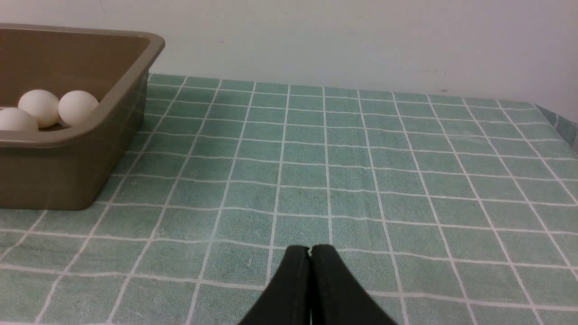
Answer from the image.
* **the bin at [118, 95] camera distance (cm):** 33.5
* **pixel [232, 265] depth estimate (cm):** 31.2
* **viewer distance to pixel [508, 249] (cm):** 34.3
